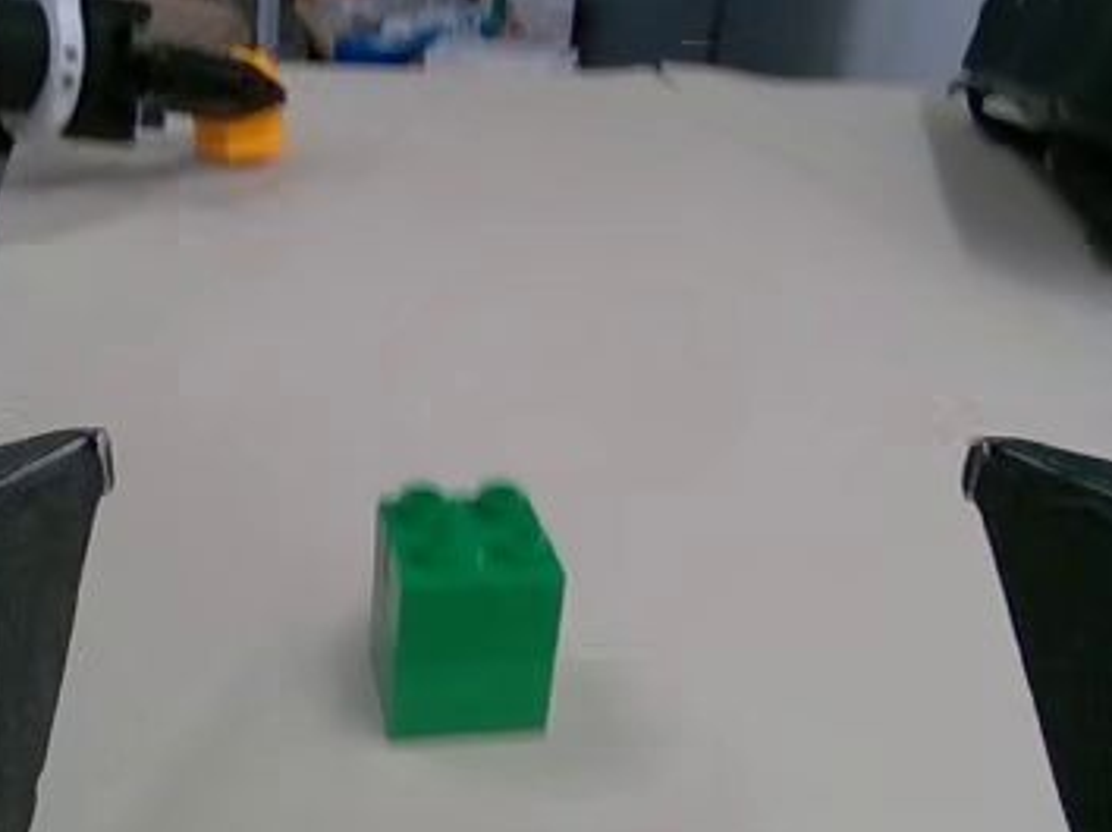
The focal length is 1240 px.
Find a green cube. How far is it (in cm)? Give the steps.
Position in the image: (469, 576)
Endpoints: (468, 497), (468, 733)
Apparent size = 733 - 497 = 236 px
Actual size ≈ 4.5 cm
Distance = focal length · actual size / apparent size = 1240 · 4.5 / 236 = 23.6 cm
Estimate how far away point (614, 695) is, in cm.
25.5
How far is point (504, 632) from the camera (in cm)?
23.1
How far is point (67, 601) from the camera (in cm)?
9.2
